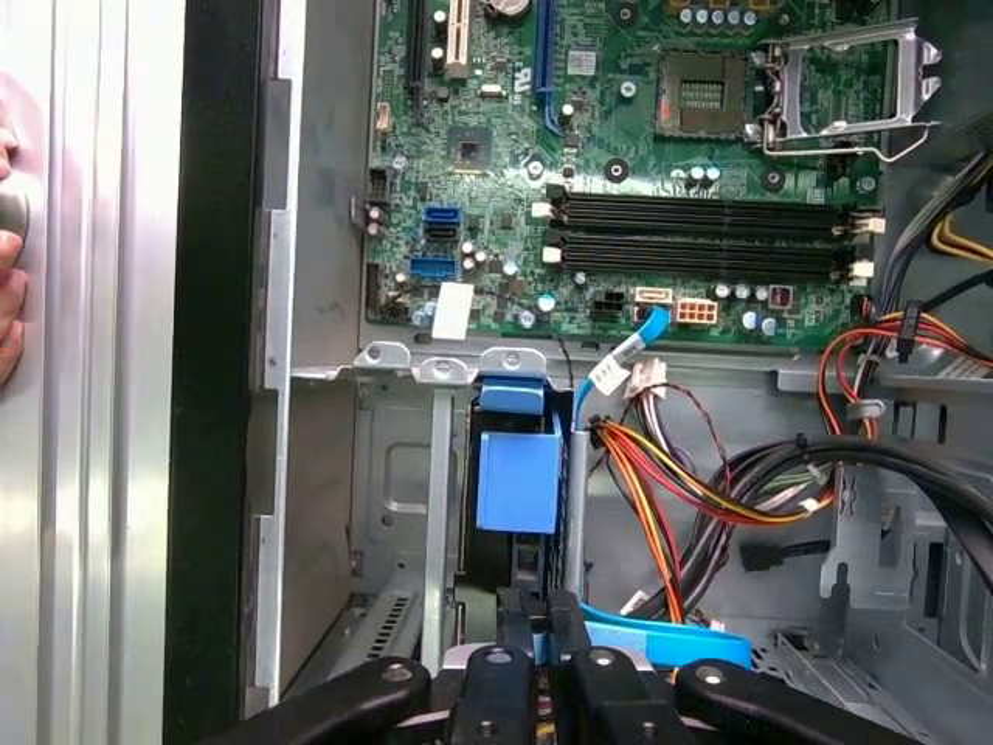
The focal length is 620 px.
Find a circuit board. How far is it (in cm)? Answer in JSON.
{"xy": [632, 101], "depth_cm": 29.4}
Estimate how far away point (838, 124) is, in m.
0.28
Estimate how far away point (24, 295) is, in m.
0.32
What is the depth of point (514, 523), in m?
0.16
